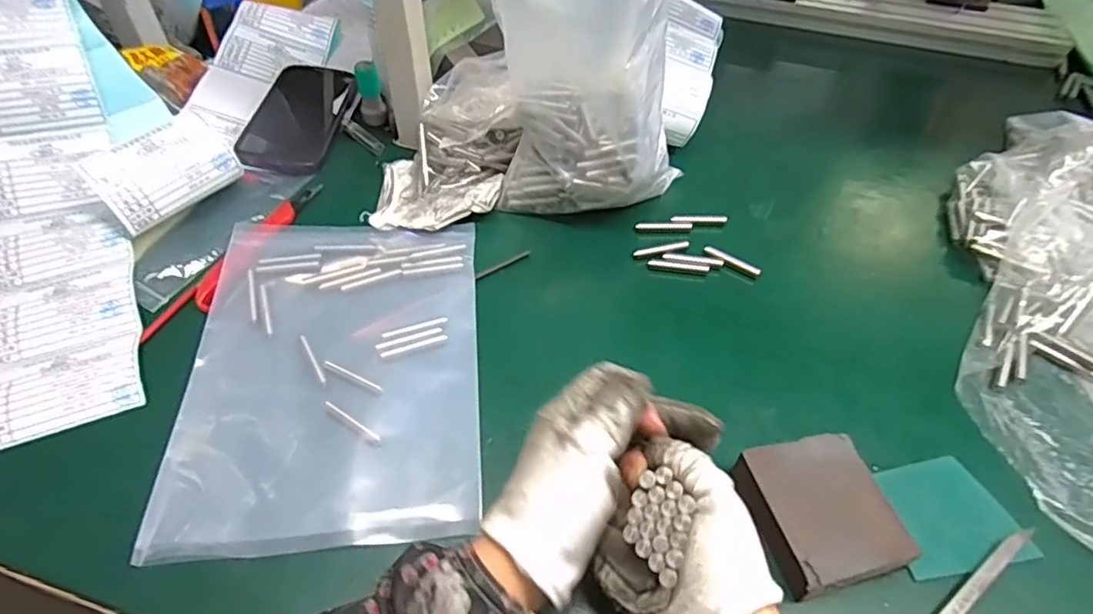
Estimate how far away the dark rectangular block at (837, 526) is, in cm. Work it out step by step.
Opposite edges: (782, 442), (855, 583)
Actual size ≈ 9.2 cm
Size in the image = √((855 - 782)² + (583 - 442)²) = 159 px
Focal length ≈ 610 px
Depth = focal length · actual size / size in the image = 610 · 9.2 / 159 = 35.3 cm
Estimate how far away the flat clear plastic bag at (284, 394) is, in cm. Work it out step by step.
Opposite edges: (143, 514), (481, 512)
Actual size ≈ 23.6 cm
Size in the image = √((481 - 143)² + (514 - 512)²) = 338 px
Depth = focal length · actual size / size in the image = 610 · 23.6 / 338 = 42.6 cm
